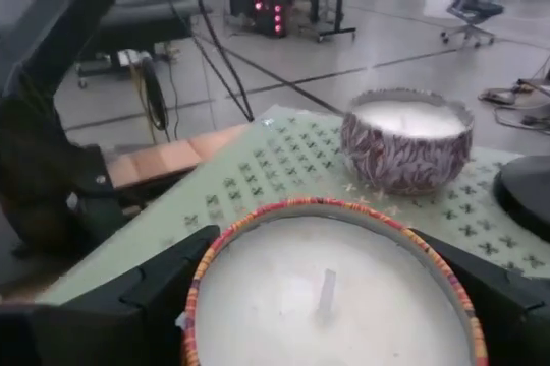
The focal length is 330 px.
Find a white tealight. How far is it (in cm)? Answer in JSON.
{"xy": [321, 296], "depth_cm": 7.5}
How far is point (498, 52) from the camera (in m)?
4.047
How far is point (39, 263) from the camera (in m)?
0.293
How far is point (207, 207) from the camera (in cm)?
15.3
